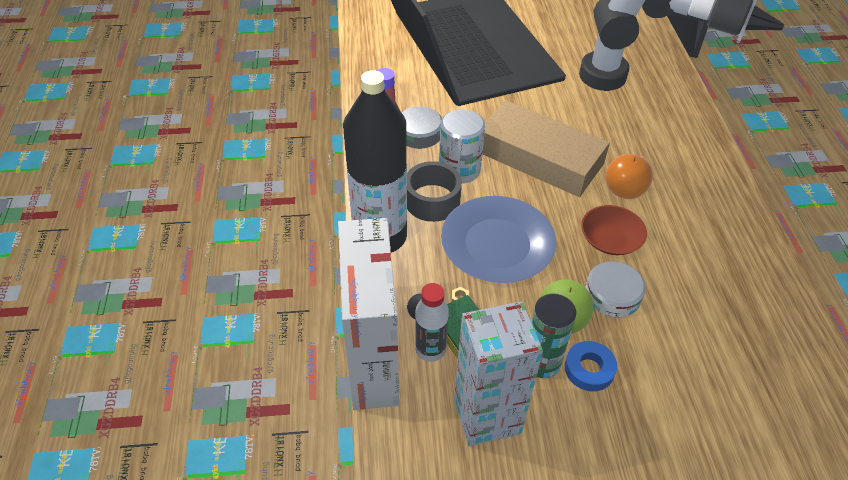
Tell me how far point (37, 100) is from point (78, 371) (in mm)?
1090

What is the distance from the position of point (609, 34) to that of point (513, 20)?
0.942 ft

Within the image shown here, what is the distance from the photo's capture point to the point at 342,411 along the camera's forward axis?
1.680 metres

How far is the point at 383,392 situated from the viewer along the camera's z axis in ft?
3.160

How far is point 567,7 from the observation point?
1.640 m

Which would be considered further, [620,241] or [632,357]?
[620,241]

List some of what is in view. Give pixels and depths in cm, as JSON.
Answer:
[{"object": "bowl", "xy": [614, 230], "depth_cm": 120.4}, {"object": "bottle", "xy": [377, 158], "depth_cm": 101.1}]

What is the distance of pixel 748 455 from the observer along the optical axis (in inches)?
37.69

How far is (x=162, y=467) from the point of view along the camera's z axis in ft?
5.210

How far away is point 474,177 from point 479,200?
6.2cm

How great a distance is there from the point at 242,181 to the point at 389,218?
116.0 cm

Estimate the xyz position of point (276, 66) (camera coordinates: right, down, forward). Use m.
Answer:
(-0.505, -0.594, 2.519)

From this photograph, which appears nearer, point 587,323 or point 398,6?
point 587,323

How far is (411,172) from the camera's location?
1.222 m

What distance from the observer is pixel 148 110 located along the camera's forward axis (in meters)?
2.359

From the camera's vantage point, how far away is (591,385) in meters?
1.003

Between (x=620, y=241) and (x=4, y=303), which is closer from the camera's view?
(x=620, y=241)

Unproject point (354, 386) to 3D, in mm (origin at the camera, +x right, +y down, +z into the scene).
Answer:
(-89, 188, 944)
